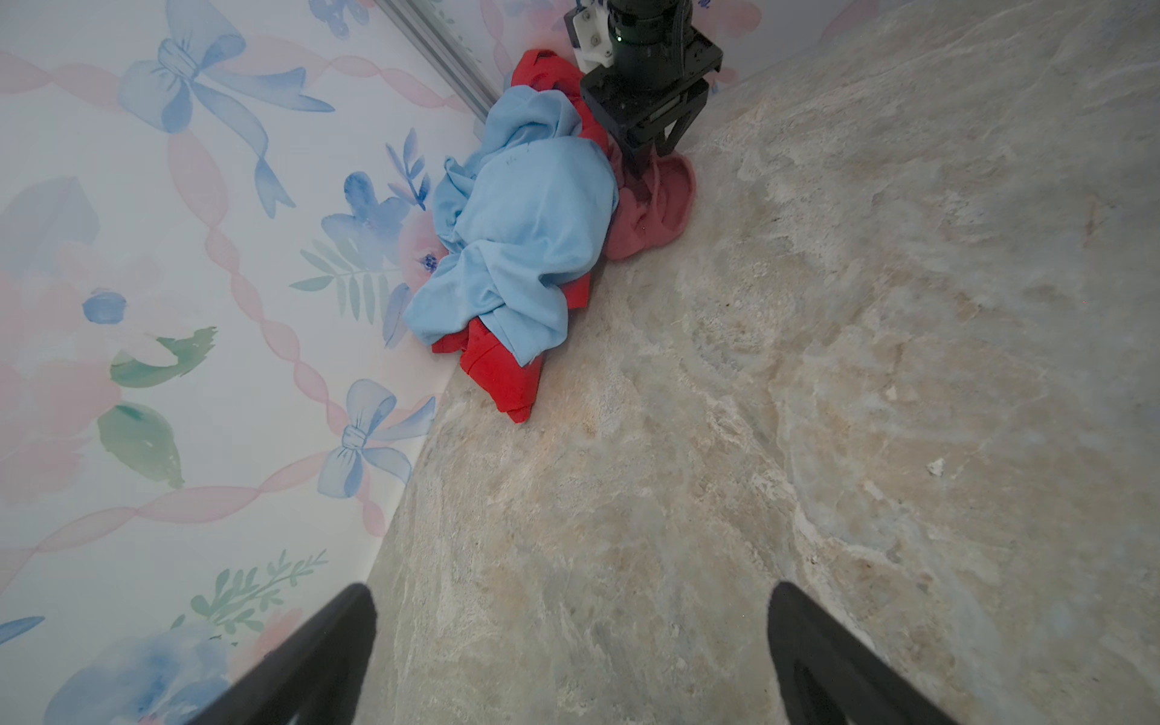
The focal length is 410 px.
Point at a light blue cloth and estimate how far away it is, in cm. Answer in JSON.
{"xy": [525, 205], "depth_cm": 40.8}
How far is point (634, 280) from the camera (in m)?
0.42
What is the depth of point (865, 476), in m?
0.22
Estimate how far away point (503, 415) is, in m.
0.47
